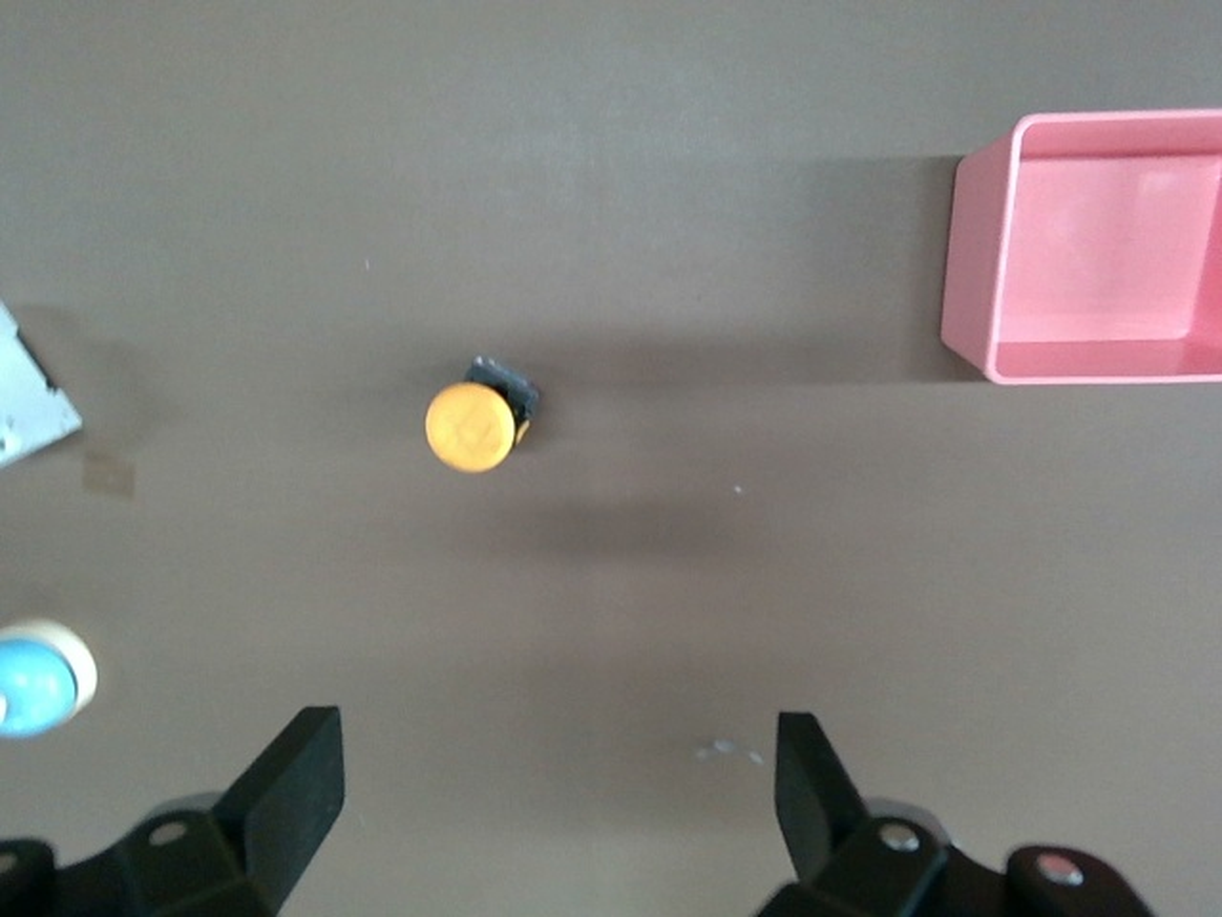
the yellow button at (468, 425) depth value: 31.9 cm.
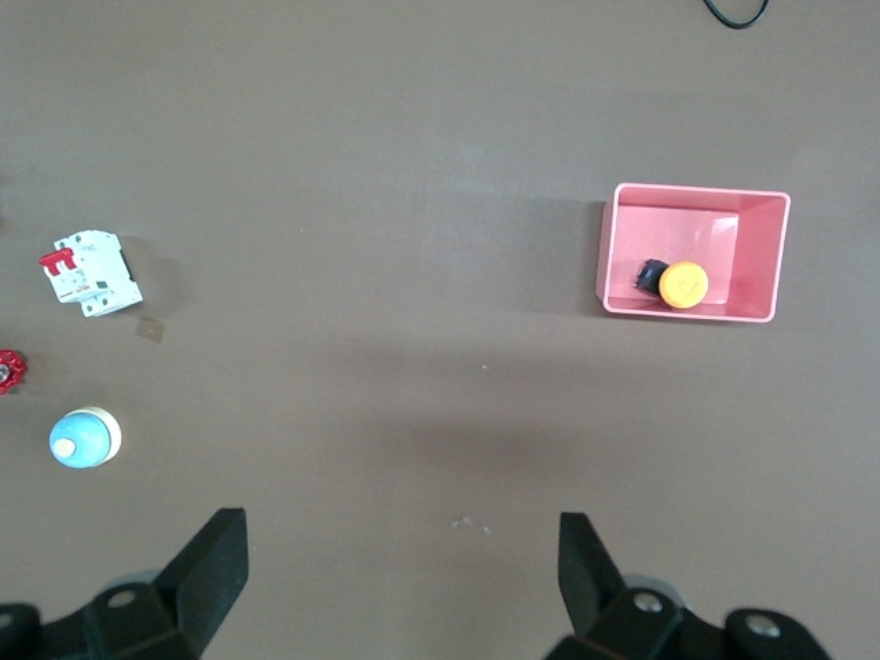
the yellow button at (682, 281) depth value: 43.8 cm.
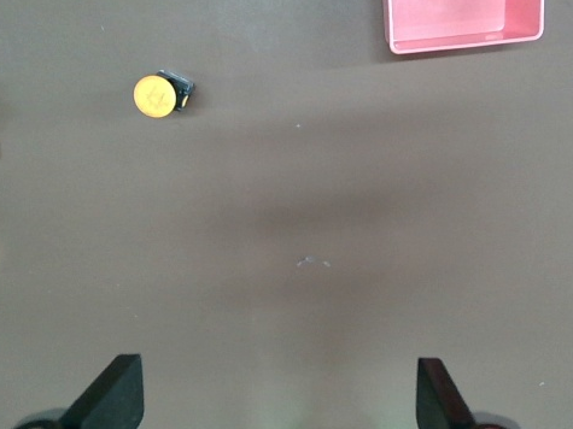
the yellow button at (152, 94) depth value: 43.3 cm.
